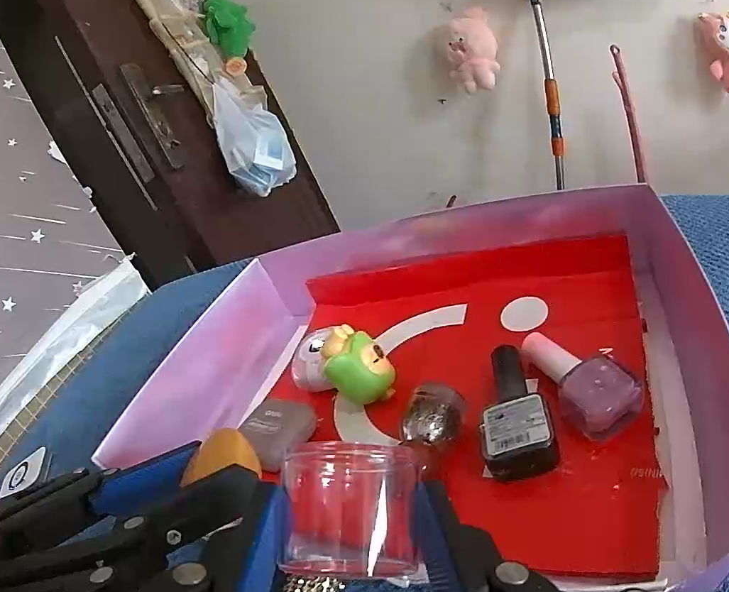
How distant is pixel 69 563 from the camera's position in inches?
3.33

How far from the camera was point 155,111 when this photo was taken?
75.5 cm

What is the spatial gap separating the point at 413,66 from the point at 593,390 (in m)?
1.26

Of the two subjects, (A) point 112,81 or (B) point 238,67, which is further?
(B) point 238,67

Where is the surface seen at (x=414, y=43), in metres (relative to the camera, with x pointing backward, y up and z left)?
(-1.147, 0.768, -0.151)

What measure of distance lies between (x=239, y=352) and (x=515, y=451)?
0.24m

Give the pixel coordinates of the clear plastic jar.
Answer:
(352, 510)

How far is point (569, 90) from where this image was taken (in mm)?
1042

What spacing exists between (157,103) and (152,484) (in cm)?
85.2

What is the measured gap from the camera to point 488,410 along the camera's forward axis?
0.20 m

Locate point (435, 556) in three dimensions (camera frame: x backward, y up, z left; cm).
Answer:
(-8.5, -5.8, -1.7)

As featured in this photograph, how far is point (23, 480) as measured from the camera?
1.126 feet

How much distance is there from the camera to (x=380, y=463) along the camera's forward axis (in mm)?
99

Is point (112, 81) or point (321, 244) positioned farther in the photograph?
point (112, 81)

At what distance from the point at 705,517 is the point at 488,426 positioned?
0.11m

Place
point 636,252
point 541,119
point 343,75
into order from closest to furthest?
point 636,252, point 541,119, point 343,75

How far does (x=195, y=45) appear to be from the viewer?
893mm

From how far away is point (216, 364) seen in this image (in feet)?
1.03
